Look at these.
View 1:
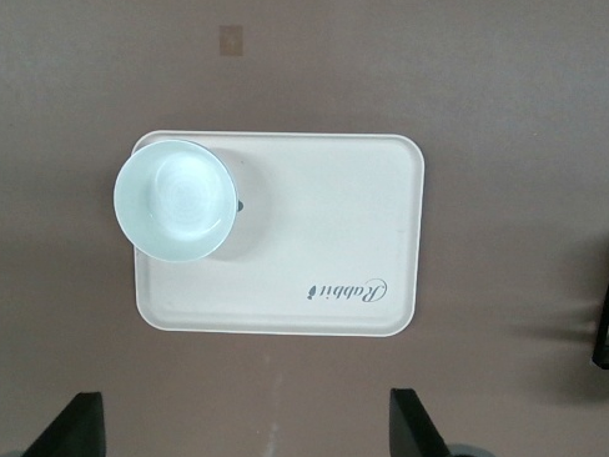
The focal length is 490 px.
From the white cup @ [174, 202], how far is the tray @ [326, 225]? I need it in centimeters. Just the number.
16.3
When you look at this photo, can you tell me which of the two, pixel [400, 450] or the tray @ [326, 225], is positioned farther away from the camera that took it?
tray @ [326, 225]
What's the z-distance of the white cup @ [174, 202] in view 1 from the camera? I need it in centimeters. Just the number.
49.8
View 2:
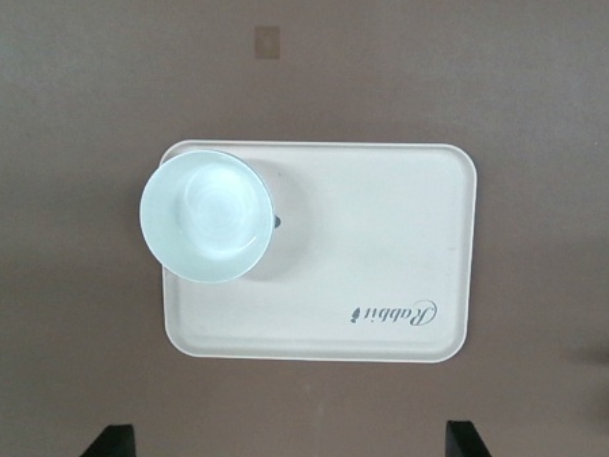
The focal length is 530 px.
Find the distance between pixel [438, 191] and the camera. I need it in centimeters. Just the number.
50.6
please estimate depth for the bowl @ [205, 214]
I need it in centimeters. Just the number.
50.8
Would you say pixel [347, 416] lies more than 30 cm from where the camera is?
yes
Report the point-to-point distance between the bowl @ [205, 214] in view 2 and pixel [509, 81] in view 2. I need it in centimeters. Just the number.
31.4
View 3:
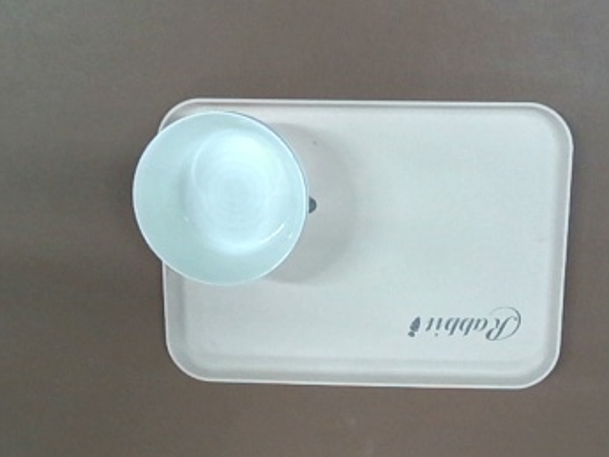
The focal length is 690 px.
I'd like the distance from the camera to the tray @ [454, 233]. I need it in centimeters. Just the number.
51.2
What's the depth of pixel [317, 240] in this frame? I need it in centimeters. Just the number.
52.7
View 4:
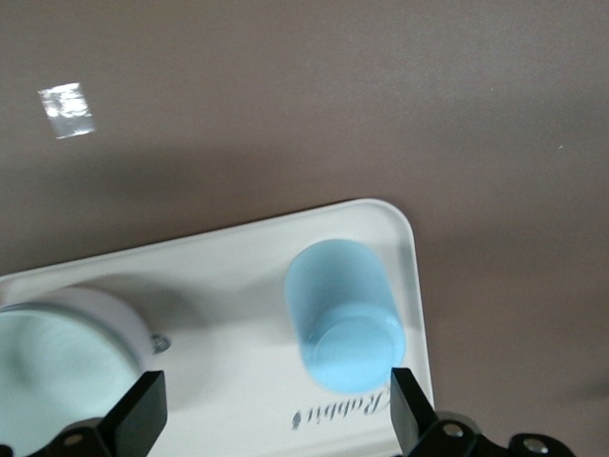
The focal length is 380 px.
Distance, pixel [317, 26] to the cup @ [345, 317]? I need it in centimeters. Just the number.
17.6
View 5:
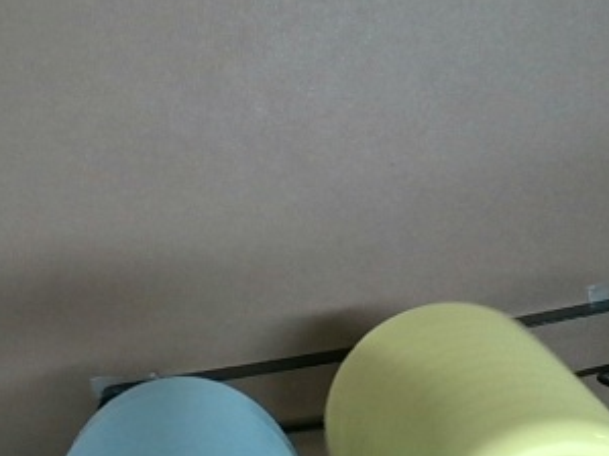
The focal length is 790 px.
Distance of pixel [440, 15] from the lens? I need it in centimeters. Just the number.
32.5
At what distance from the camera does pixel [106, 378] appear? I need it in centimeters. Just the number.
31.2
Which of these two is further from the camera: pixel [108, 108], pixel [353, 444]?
pixel [108, 108]
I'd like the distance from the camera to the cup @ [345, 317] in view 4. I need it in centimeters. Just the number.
19.5
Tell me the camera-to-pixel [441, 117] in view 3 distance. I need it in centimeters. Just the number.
49.6
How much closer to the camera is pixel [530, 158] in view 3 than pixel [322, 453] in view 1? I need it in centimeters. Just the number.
8.9
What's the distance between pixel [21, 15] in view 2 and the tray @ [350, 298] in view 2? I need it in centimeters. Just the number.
41.8
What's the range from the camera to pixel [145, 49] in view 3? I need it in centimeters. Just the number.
51.7
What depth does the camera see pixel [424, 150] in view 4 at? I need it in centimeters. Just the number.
26.0
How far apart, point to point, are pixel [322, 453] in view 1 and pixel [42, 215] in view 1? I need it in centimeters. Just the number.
42.5
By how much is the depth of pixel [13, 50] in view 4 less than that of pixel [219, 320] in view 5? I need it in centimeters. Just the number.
9.2
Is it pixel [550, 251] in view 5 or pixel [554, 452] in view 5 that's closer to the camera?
pixel [554, 452] in view 5
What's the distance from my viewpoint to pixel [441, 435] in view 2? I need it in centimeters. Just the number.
55.1
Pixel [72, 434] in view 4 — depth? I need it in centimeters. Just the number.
10.3
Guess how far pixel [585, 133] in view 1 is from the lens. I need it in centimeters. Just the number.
50.9
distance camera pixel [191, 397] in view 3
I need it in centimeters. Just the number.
56.7
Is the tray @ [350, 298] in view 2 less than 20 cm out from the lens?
no
